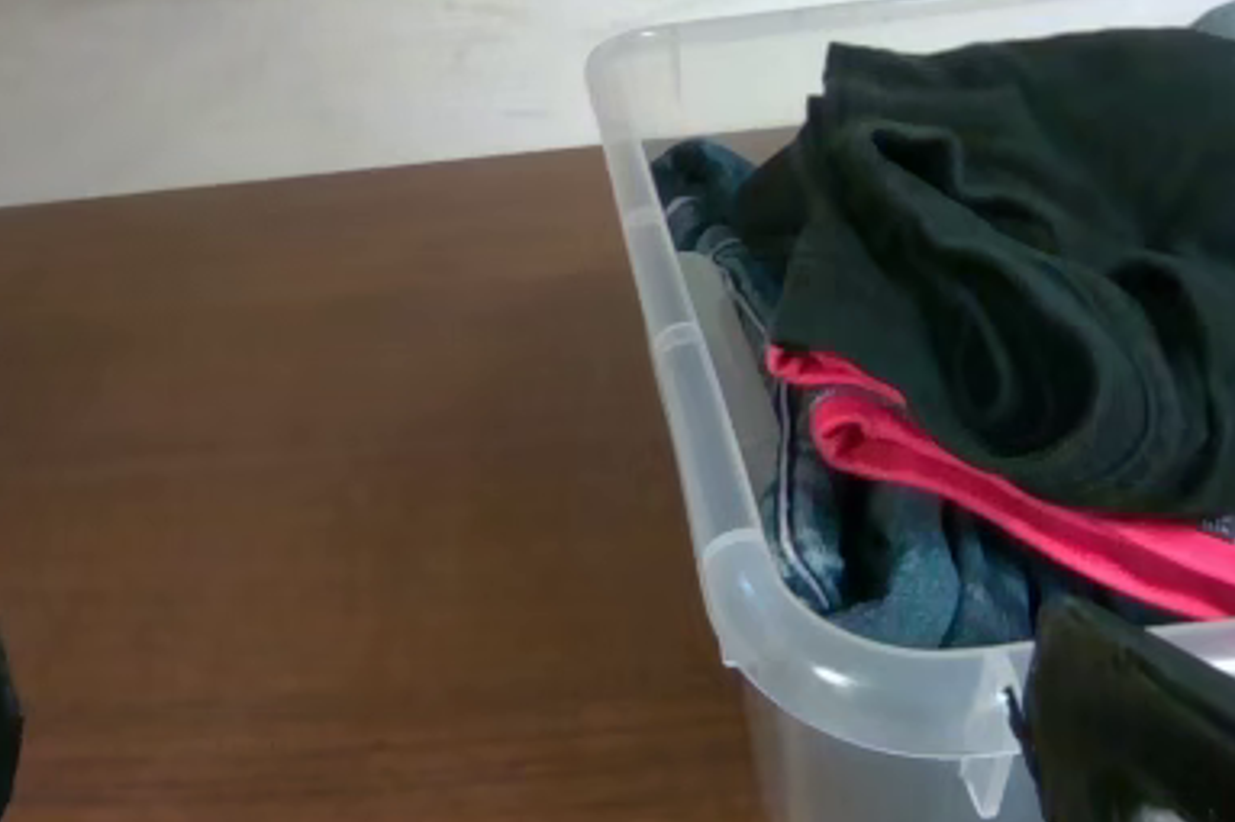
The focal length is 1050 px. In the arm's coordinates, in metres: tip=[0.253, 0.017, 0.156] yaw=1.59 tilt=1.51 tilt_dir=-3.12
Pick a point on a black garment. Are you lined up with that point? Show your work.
Black garment: at (1204, 317)
Where the gripper would land if it went straight down: below the picture
Gap right in the picture: about 0.119 m
Gap up in the picture: about 0.095 m
Picture right, in the arm's axes = (cos(yaw), sin(yaw)) = (cos(1.59), sin(1.59)) = (-0.019, 1.000)
Picture up, in the arm's axes = (-sin(yaw), cos(yaw)) = (-1.000, -0.019)
Move = gap right * picture right + gap up * picture up = 0.119 * (-0.019, 1.000) + 0.095 * (-1.000, -0.019) = (-0.097, 0.117) m
Target = tip + move = (0.253, 0.017) + (-0.097, 0.117) = (0.156, 0.134) m
Length of the move = sqrt((-0.097)^2 + 0.117^2) = 0.152 m
Lined up (within 0.02 m)? 0.152 >= 0.02, so no
